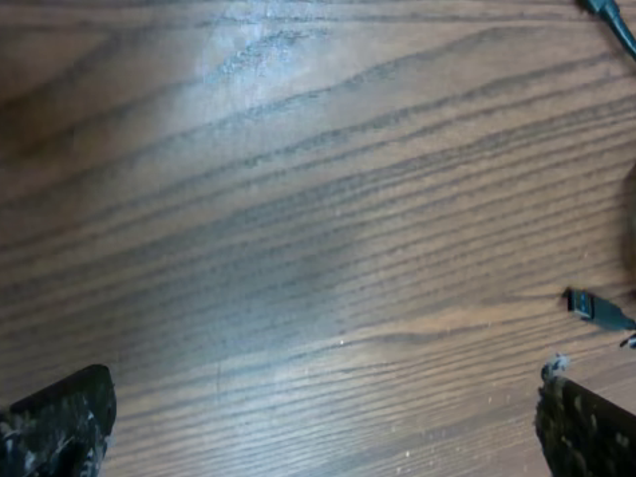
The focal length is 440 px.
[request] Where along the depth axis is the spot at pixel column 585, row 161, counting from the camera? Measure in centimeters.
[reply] About 19.6 cm.
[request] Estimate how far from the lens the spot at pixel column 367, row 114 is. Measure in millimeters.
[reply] About 157 mm.
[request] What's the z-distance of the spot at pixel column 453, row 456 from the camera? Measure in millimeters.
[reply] About 241 mm.
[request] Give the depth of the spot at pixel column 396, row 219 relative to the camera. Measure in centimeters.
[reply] About 17.6 cm.
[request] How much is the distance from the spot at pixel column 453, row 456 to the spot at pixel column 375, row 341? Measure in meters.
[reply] About 0.103 m.
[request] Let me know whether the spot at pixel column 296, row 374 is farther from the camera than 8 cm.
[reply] Yes.
